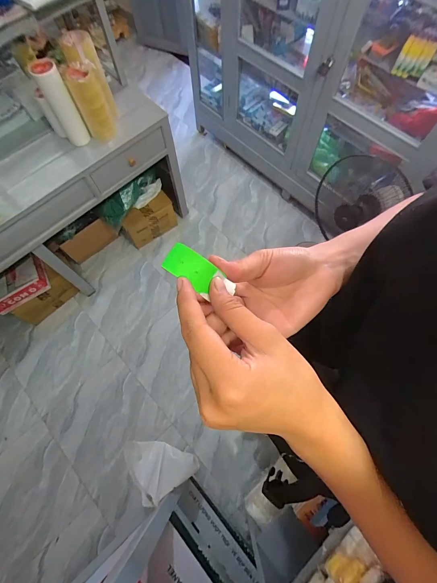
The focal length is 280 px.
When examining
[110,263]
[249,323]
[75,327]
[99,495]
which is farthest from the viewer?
[110,263]

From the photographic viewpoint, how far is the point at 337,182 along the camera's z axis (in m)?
1.615

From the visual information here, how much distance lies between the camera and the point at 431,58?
1032 millimetres

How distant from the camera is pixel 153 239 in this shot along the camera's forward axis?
202.8 cm

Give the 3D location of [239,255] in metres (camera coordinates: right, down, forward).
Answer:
(0.144, -0.253, 1.940)

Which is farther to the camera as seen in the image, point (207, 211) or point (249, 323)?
point (207, 211)

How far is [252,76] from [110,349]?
6.563ft

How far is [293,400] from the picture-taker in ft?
0.515

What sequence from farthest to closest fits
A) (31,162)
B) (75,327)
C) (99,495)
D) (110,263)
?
(110,263) → (75,327) → (99,495) → (31,162)

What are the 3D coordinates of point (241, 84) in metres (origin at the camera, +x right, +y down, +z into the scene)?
(0.158, -1.407, 1.902)

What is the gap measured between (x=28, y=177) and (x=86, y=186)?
246 millimetres

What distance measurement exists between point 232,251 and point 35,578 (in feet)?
6.615

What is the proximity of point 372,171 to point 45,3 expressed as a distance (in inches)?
65.13

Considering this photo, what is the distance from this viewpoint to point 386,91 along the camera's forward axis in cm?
136.5

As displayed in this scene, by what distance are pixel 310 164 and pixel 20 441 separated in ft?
7.690

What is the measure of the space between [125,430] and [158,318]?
2.191 feet

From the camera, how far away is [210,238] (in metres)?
2.013

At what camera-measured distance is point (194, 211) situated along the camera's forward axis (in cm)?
207.0

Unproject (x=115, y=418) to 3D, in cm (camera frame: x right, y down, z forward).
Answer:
(-59.0, 72.3, 159.5)

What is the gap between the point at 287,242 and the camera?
2.061m

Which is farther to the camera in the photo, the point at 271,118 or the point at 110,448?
the point at 271,118

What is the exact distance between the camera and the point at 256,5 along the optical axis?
1.406 m

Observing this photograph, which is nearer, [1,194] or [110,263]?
[1,194]
